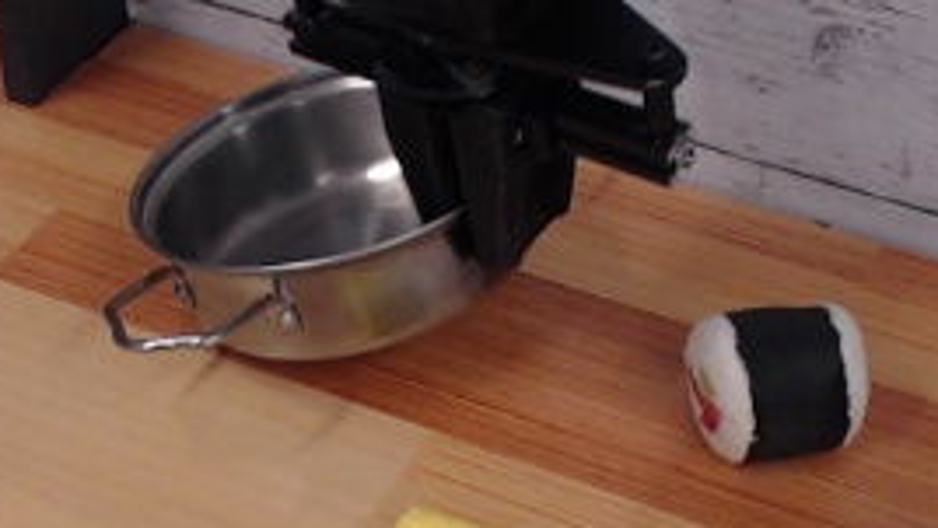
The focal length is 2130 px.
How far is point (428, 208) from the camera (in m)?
0.478
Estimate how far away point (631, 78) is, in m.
0.417
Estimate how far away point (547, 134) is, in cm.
44.8
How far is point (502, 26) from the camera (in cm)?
42.9
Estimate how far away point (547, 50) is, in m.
0.426
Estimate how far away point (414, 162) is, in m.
0.468
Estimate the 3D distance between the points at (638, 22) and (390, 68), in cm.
5.7
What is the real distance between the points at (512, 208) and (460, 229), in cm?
3.0
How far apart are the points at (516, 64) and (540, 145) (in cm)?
1.8
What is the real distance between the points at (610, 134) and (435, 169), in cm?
4.9
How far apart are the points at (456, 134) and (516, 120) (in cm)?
3.7
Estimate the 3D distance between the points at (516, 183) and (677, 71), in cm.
4.9
